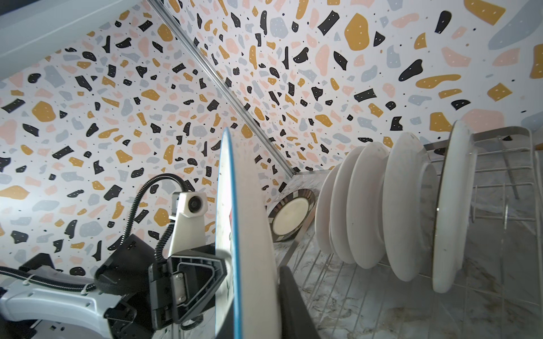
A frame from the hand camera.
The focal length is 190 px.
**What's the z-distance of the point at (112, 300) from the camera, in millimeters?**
It's roughly 294 mm from the lens.

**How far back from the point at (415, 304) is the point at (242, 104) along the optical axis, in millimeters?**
Estimated 613 mm.

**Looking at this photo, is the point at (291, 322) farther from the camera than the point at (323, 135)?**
No

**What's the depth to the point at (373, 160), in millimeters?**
Maybe 281 mm.

